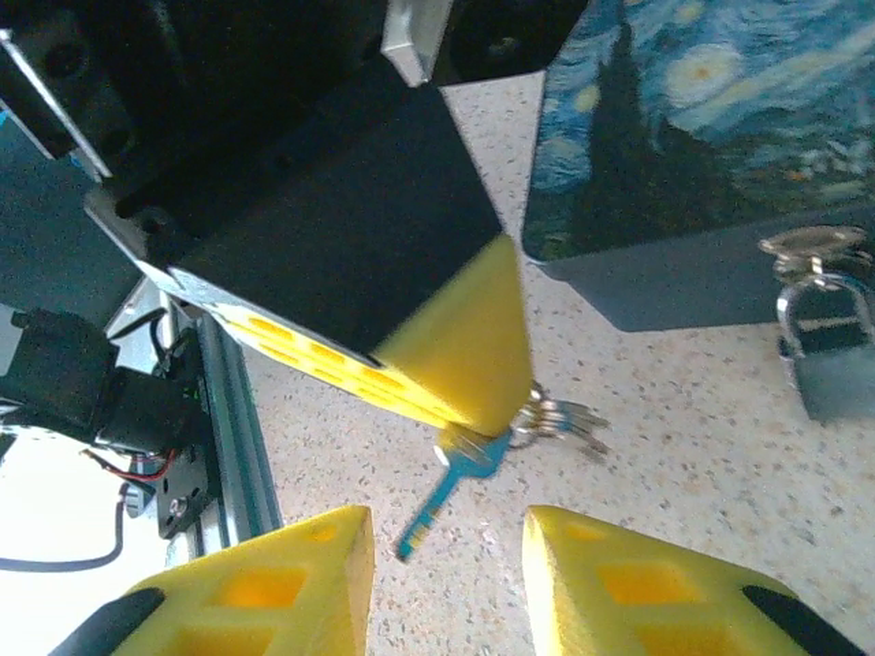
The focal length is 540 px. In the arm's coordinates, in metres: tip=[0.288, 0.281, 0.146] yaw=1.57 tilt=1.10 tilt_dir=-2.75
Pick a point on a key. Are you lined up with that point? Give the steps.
Key: pixel (469, 454)
Spot straight below the gripper: (681, 580)
Error right in the picture ≈ -0.003 m
Error up in the picture ≈ 0.016 m
Picture right, in the arm's axes = (cos(yaw), sin(yaw)) = (cos(1.57), sin(1.57)) = (0.001, 1.000)
Picture up, in the arm's axes = (-sin(yaw), cos(yaw)) = (-1.000, 0.001)
Move = error right × picture right + error up × picture up = -0.003 × (0.001, 1.000) + 0.016 × (-1.000, 0.001) = (-0.016, -0.003) m
New position = tip + move = (0.288, 0.281) + (-0.016, -0.003) = (0.272, 0.278) m
Distance to move = √((-0.016)² + (-0.003)²) = 0.016 m
Lined up (within 0.02 m)? 0.016 < 0.02, so yes
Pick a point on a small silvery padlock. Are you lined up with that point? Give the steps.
Small silvery padlock: pixel (830, 358)
Spot straight below the gripper: (681, 580)
Error right in the picture ≈ 0.064 m
Error up in the picture ≈ 0.056 m
Picture right, in the arm's axes = (cos(yaw), sin(yaw)) = (cos(1.57), sin(1.57)) = (0.001, 1.000)
Picture up, in the arm's axes = (-sin(yaw), cos(yaw)) = (-1.000, 0.001)
Move = error right × picture right + error up × picture up = 0.064 × (0.001, 1.000) + 0.056 × (-1.000, 0.001) = (-0.056, 0.064) m
New position = tip + move = (0.288, 0.281) + (-0.056, 0.064) = (0.232, 0.345) m
Distance to move = √((-0.056)² + 0.064²) = 0.085 m
Lined up (within 0.02 m)? 0.085 ≥ 0.02, so no
